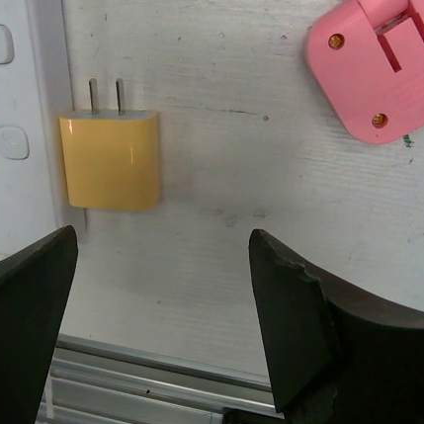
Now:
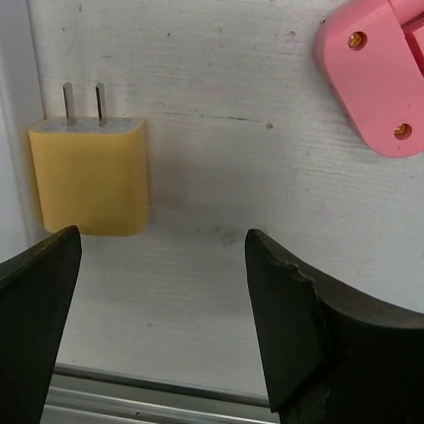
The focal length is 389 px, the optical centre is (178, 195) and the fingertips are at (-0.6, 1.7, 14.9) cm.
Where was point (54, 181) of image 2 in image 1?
[79, 162]
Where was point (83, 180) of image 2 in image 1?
[103, 161]
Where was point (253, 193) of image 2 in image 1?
[252, 178]
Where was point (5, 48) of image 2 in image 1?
[43, 49]
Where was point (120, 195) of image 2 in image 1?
[134, 174]
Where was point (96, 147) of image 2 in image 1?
[114, 132]
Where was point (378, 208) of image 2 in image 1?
[365, 194]
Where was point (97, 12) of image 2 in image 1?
[119, 20]
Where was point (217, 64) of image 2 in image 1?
[220, 64]
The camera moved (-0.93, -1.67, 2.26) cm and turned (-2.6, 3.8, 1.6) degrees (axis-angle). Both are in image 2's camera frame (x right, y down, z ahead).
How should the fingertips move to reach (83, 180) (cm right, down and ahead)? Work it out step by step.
Match in image 1: (103, 161)
Lens distortion: small
Without the rotation = (103, 161) rotated by (2.6, -3.8, -1.6) degrees = (74, 145)
Disparity in y = 145 - 180 = -35 px
Pixels from centre = 145 - 195 = -50 px
Depth = (focal length · move down - pixels from centre · move ahead) / disparity = (389 · (-1.67) - (-50) · 2.26) / (-35) = (-649.63 - (-113)) / (-35) = -536.63 / (-35) = 15.3 cm
Right of the camera = (x - centre x) · depth / focal length = (83 - 178) · 15.3 / 389 = -3.7 cm
Down from the camera = (y - centre y) · depth / focal length = (180 - 195) · 15.3 / 389 = -0.6 cm
From the fingertips = (right, down, depth) - fingertips = (-3.7, -0.6, 15.3) - (-0.6, 1.7, 14.9) = (-3.1, -2.3, 0.4) cm
Between the fingers? no
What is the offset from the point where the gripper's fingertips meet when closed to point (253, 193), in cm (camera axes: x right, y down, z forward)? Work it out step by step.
Match in image 1: (252, 178)
Lens distortion: small
Without the rotation = (252, 178) rotated by (2.6, -3.8, -1.6) degrees = (225, 159)
Disparity in y = 159 - 193 = -34 px
Pixels from centre = 159 - 195 = -36 px
Depth = (focal length · move down - pixels from centre · move ahead) / disparity = (389 · (-1.67) - (-36) · 2.26) / (-34) = (-649.63 - (-81.36)) / (-34) = -568.27 / (-34) = 16.7 cm
Right of the camera = (x - centre x) · depth / focal length = (253 - 178) · 16.7 / 389 = 3.2 cm
Down from the camera = (y - centre y) · depth / focal length = (193 - 195) · 16.7 / 389 = -0.1 cm
From the fingertips = (right, down, depth) - fingertips = (3.2, -0.1, 16.7) - (-0.6, 1.7, 14.9) = (3.8, -1.8, 1.8) cm
Between the fingers? no
